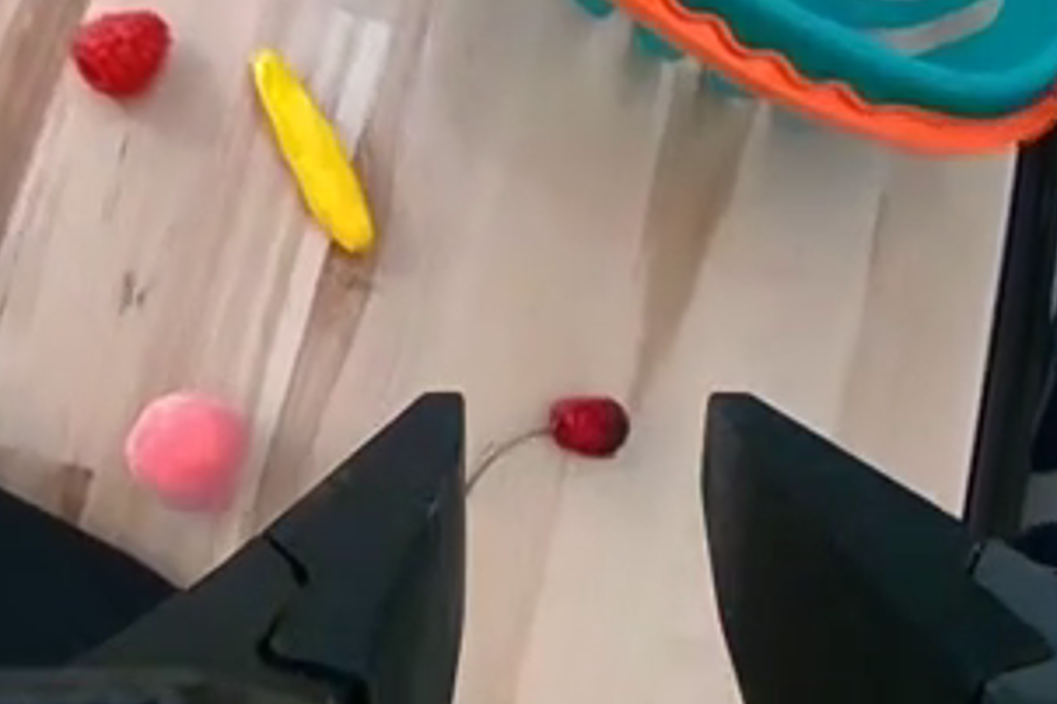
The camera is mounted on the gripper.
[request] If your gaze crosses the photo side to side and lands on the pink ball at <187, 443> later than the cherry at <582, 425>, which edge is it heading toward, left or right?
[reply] left
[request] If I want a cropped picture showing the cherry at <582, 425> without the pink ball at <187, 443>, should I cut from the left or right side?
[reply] left
